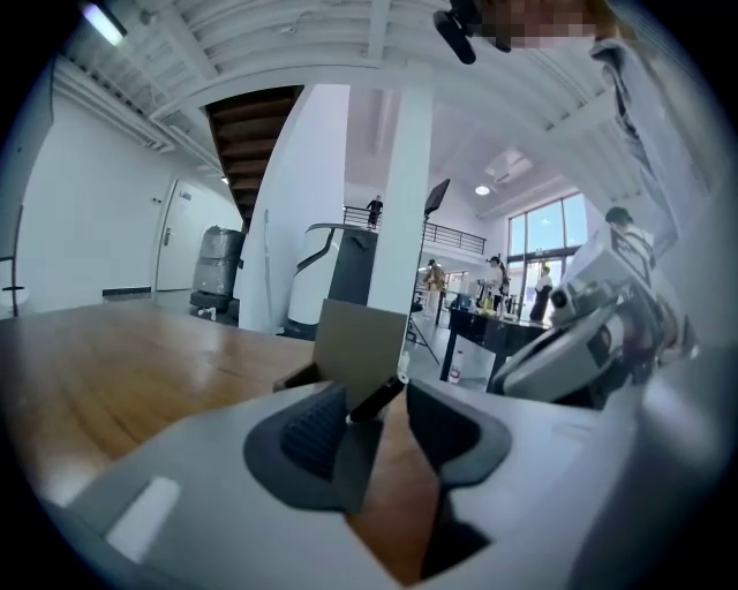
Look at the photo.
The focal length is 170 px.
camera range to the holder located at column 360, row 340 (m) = 0.14
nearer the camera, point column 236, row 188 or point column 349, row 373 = point column 349, row 373
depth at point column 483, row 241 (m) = 6.73
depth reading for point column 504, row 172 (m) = 3.90
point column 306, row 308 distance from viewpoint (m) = 1.24
